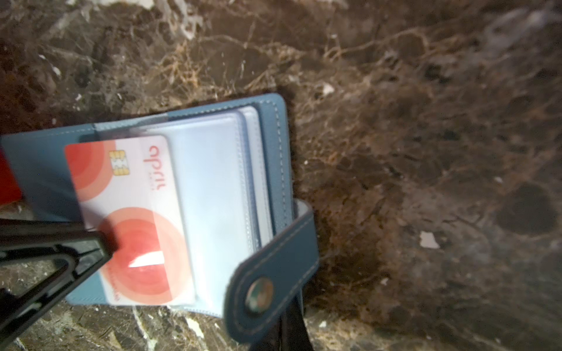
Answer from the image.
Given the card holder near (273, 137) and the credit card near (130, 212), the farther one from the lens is the credit card.
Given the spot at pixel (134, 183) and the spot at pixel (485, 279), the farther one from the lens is the spot at pixel (134, 183).
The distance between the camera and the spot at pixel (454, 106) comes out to 2.6 inches.
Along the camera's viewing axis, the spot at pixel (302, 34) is 3.0 inches out.
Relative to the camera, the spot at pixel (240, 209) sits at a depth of 3.4 inches.
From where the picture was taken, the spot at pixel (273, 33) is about 3.1 inches away.
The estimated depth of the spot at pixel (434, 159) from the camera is 2.8 inches.
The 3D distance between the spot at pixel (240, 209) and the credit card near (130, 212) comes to 2.4 inches.
